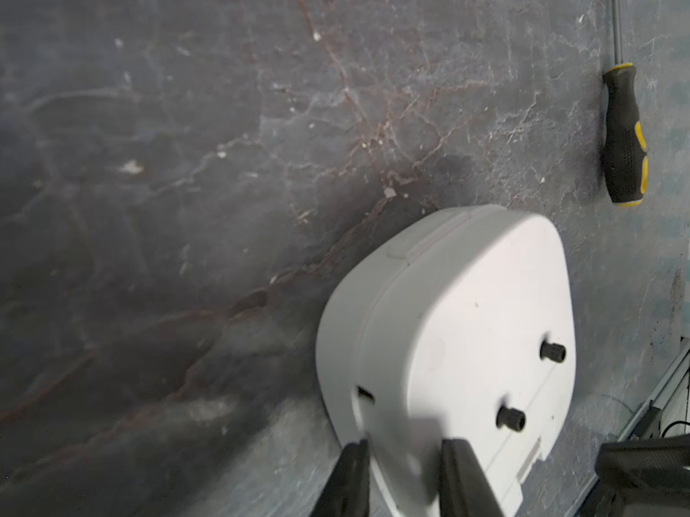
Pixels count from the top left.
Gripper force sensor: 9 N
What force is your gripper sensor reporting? 9 N
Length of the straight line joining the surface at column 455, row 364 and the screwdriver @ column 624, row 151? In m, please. About 0.211 m.
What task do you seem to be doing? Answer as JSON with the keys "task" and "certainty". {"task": "reaching for or gripping the white plastic object", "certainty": "likely, but a single photo can't confirm it"}
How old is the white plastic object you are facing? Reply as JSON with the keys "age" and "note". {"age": null, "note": "The photo can't show how old the object is."}
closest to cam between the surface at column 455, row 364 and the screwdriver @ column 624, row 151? The surface at column 455, row 364.
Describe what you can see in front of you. A white plastic object with rounded corners and two black knobs or pegs sits on a dark grey, marble-like surface with pale and reddish veins. A black and yellow screwdriver lies farther back, and dark gripper fingers reach in from the bottom edge. Part of another dark object is visible at the lower right.
